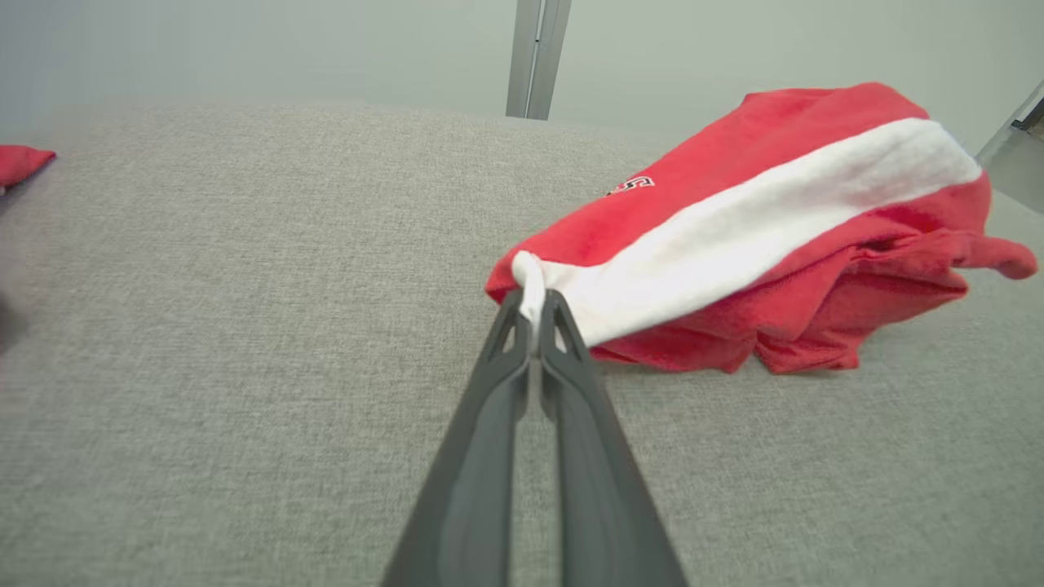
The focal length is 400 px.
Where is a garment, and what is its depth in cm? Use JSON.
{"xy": [785, 239], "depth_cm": 14.2}
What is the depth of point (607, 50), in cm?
59.8
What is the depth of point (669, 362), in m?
0.16
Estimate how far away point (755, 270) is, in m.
0.14
